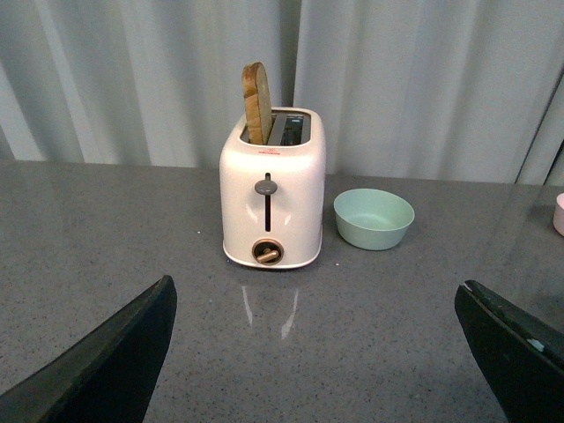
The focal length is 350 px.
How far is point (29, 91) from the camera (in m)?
0.686
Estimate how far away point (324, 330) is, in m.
0.390
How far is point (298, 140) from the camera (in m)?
0.453
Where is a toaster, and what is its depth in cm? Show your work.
Position in the image: (273, 181)
Edges: (220, 188), (323, 188)
Apparent size = 323 - 220 = 103 px
Actual size ≈ 12.2 cm
Distance = focal length × actual size / apparent size = 350 × 12.2 / 103 = 41.5 cm
